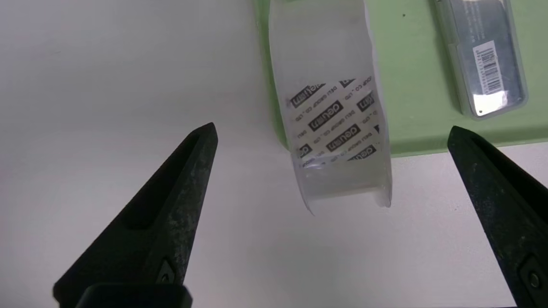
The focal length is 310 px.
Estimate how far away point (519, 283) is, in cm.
8.3
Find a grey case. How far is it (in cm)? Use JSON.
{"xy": [483, 51], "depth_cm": 17.8}
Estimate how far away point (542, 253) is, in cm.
7.3
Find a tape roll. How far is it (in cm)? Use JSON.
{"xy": [333, 118], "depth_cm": 10.9}
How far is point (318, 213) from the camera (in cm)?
22.9
